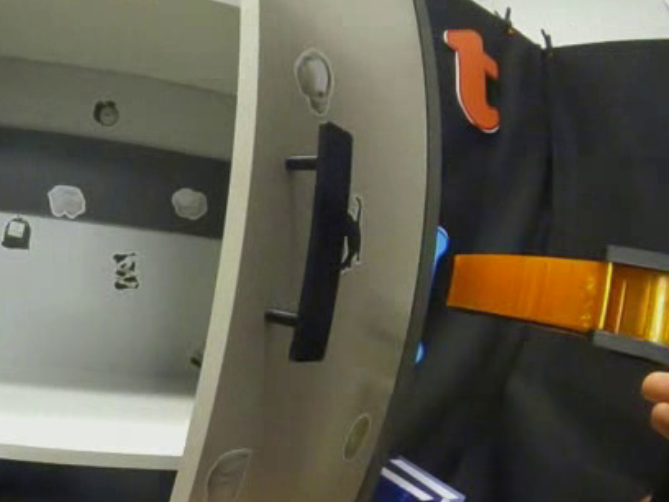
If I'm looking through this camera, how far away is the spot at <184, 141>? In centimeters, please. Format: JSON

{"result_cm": 62.6}

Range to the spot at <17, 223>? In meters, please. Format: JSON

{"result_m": 0.520}

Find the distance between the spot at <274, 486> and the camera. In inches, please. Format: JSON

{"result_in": 11.8}

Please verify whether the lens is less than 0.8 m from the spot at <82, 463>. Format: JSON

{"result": true}

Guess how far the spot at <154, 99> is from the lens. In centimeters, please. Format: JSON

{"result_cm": 60.4}

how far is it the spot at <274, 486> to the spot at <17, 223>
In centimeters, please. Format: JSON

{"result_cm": 44.9}

